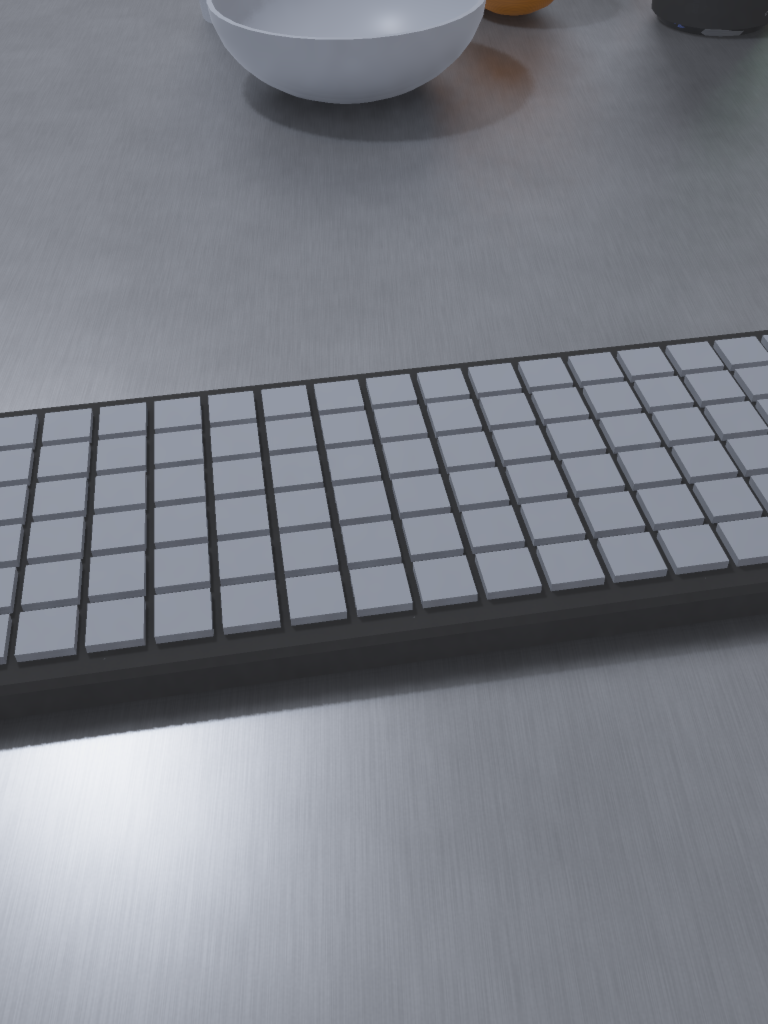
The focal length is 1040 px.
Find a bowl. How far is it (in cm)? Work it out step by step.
Position in the image: (346, 58)
Edges: (230, 52), (461, 52)
Apparent size = 461 - 230 = 231 px
Real size ≈ 12.9 cm
Distance from the camera = focal length * real size / apparent size = 1040 * 12.9 / 231 = 58.1 cm
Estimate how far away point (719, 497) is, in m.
0.329
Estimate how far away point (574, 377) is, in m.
0.383
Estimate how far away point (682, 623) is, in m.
0.309
